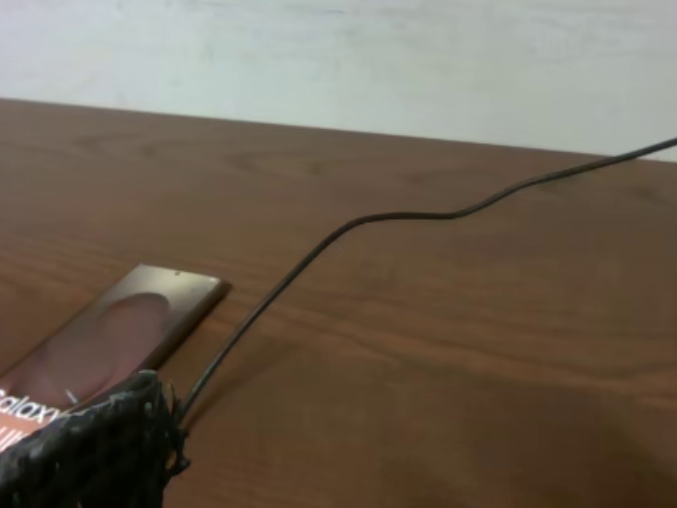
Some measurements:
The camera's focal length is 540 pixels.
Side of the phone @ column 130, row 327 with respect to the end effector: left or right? Left.
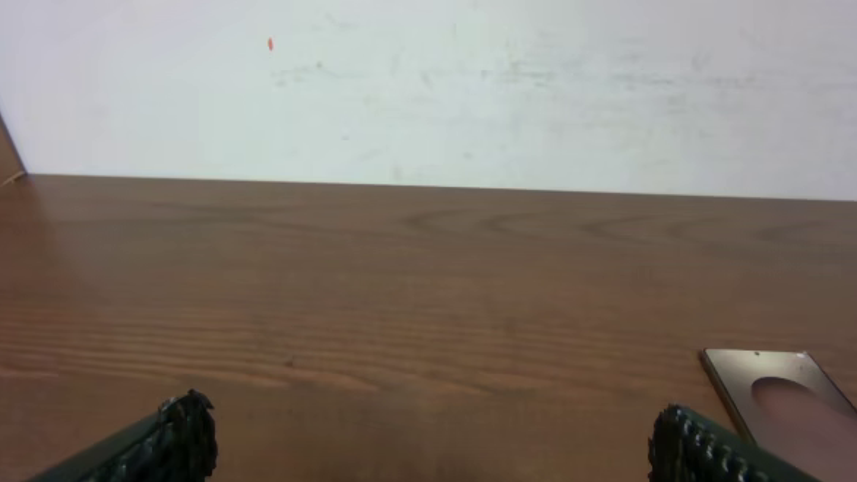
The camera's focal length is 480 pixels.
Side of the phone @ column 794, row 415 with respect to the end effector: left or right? Right.
